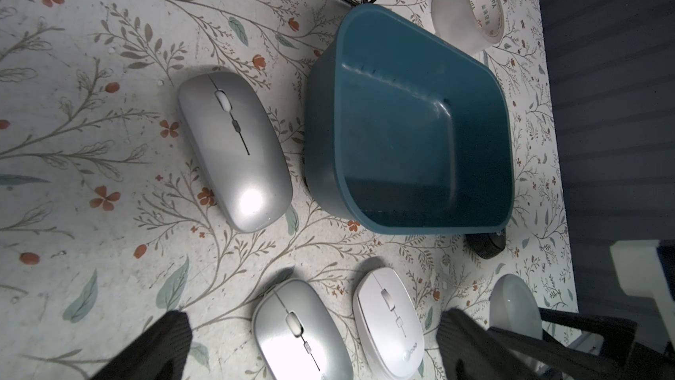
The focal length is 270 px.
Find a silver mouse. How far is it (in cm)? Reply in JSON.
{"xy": [301, 346], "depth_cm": 18.9}
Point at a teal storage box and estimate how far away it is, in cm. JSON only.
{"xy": [412, 120], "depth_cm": 30.8}
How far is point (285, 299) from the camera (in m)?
0.194
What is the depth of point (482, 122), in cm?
31.6
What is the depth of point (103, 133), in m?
0.162
